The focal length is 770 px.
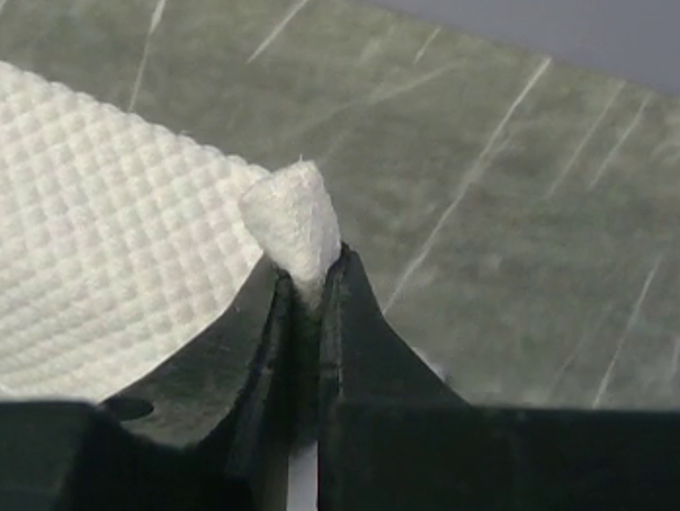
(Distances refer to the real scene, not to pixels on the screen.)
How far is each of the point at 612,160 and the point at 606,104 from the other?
36mm

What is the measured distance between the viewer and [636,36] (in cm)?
40.9

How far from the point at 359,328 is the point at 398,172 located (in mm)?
338

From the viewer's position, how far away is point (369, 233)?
1.395 feet

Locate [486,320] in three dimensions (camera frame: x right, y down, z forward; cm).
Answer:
(7.8, 3.4, 41.4)

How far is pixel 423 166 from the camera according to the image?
0.435 meters

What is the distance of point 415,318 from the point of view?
0.414 m

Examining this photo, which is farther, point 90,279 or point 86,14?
point 86,14

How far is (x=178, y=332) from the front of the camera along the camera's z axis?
15.6cm

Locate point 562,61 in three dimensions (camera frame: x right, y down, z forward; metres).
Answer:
(0.134, -0.117, 0.452)

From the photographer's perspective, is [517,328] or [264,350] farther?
[517,328]

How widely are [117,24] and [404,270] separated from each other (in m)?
0.230

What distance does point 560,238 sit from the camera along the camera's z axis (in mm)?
425

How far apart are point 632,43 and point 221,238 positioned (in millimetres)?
343

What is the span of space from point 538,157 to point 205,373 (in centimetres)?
37.9

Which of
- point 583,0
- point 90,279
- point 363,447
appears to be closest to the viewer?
point 363,447

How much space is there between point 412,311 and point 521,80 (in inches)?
6.06

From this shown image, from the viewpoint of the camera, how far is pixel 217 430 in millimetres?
69

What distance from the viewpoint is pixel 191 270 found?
15.4 cm

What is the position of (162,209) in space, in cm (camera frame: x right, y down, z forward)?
(-3.7, -1.0, 15.8)

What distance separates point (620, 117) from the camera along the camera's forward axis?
1.454 ft

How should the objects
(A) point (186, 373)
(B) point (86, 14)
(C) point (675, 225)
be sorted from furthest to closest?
(B) point (86, 14) > (C) point (675, 225) > (A) point (186, 373)

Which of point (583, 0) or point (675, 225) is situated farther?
point (675, 225)
